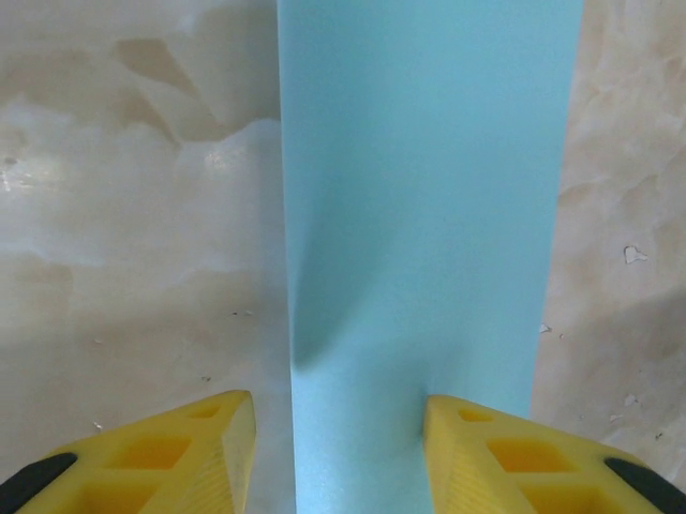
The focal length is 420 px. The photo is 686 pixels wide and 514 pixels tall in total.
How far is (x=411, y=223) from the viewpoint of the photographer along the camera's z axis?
0.330 feet

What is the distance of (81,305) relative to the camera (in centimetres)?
8.7

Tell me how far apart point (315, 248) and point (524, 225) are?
6.4cm

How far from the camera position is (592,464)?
62mm

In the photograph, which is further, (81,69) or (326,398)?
(326,398)

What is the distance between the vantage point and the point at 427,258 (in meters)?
0.104

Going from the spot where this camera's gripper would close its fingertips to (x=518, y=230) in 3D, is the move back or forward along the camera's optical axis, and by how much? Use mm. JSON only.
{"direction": "forward", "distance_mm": 24}

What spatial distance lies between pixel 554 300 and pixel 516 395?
0.038 metres

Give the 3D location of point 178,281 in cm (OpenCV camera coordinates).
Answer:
(-3.5, 0.5, 9.4)

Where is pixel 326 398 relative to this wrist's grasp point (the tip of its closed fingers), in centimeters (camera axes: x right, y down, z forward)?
(-0.3, 0.0, 0.9)

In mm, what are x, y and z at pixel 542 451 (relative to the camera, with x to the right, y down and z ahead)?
(35, 32, 70)

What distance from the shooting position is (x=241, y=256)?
0.099 metres

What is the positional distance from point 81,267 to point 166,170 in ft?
0.086

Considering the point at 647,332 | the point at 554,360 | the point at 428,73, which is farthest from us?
the point at 647,332

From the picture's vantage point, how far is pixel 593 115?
0.135 metres

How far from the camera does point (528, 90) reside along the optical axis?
0.110 metres

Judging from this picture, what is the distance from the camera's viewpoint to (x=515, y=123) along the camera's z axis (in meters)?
0.109

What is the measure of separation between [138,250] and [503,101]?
0.307ft

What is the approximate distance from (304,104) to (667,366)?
21.2 centimetres

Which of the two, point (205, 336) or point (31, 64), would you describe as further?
point (205, 336)

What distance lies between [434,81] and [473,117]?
0.014m

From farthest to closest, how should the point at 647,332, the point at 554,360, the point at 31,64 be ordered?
the point at 647,332
the point at 554,360
the point at 31,64

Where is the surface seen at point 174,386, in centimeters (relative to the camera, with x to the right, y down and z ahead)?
(-3.8, 3.0, 10.0)

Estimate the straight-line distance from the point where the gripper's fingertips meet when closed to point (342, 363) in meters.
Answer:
0.012

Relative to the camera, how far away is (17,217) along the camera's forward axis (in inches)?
3.11

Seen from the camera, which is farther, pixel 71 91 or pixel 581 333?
pixel 581 333

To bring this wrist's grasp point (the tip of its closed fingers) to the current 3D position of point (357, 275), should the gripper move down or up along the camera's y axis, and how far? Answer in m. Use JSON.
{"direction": "up", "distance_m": 0.031}
